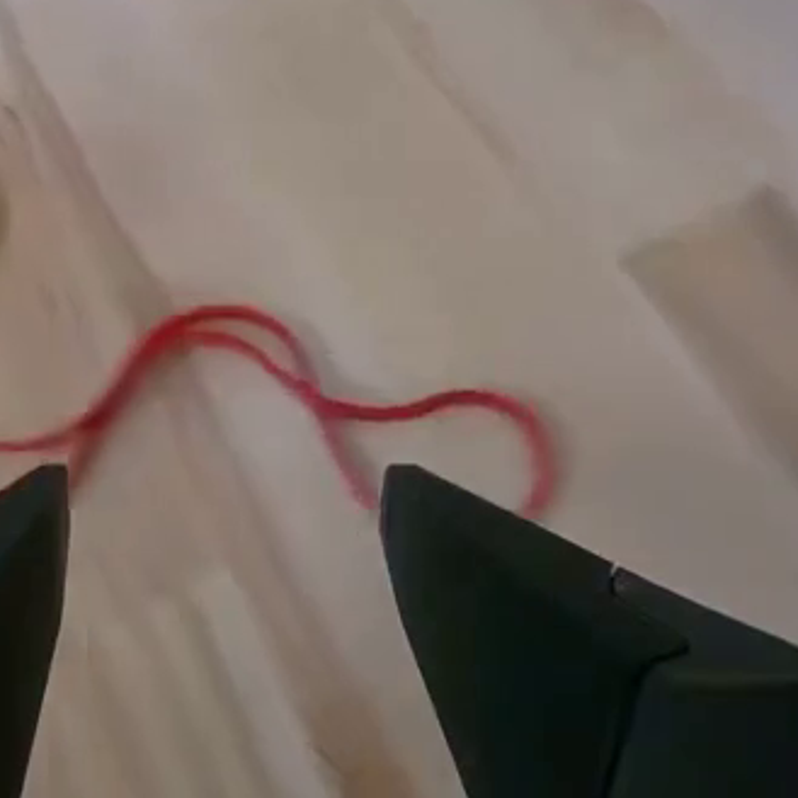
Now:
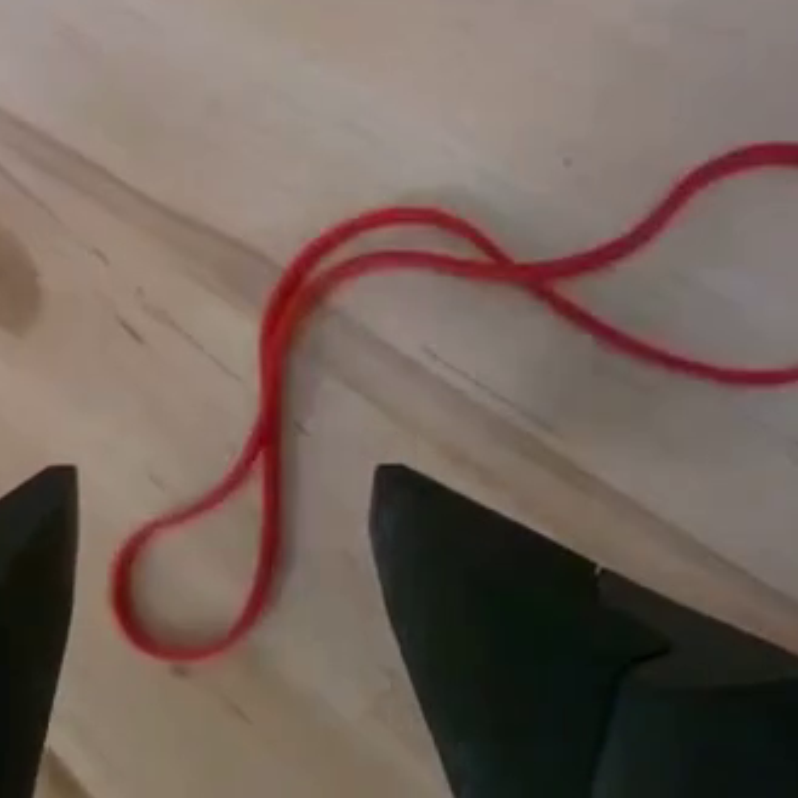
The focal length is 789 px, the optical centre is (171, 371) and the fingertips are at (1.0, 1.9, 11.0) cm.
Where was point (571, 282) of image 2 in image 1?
[344, 423]
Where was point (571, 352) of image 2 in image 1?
[317, 469]
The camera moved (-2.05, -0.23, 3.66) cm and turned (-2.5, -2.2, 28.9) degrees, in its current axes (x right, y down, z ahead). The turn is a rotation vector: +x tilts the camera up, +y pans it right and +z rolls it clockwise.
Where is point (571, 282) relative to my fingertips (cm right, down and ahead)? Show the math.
Match in image 1: (344, 423)
Lens distortion: small
Without the rotation = (344, 423) rotated by (2.5, 2.2, -28.9) degrees = (370, 292)
Shift in x = 370 - 571 = -201 px
Pixels from centre = 370 - 171 = 199 px
Depth = (focal length * move right - pixels from centre * move ahead) / shift = (789 * (-2.05) - 199 * 3.66) / (-201) = (-1617.45 - 728.34) / (-201) = -2345.79 / (-201) = 11.7 cm
Right of the camera = (x - centre x) * depth / focal length = (571 - 171) * 11.7 / 789 = 5.9 cm
Down from the camera = (y - centre y) * depth / focal length = (282 - 371) * 11.7 / 789 = -1.3 cm
Offset = (right, down, depth) - fingertips = (5.9, -1.3, 11.7) - (1.0, 1.9, 11.0) = (4.9, -3.2, 0.7) cm
Between the fingers? no
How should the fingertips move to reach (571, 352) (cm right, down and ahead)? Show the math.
Match in image 1: (317, 469)
Lens distortion: small
Without the rotation = (317, 469) rotated by (2.5, 2.2, -28.9) degrees = (368, 346)
Shift in x = 368 - 571 = -203 px
Pixels from centre = 368 - 171 = 197 px
Depth = (focal length * move right - pixels from centre * move ahead) / shift = (789 * (-2.05) - 197 * 3.66) / (-203) = (-1617.45 - 721.02) / (-203) = -2338.47 / (-203) = 11.5 cm
Right of the camera = (x - centre x) * depth / focal length = (571 - 171) * 11.5 / 789 = 5.8 cm
Down from the camera = (y - centre y) * depth / focal length = (352 - 371) * 11.5 / 789 = -0.3 cm
Offset = (right, down, depth) - fingertips = (5.8, -0.3, 11.5) - (1.0, 1.9, 11.0) = (4.8, -2.2, 0.5) cm
Between the fingers? no
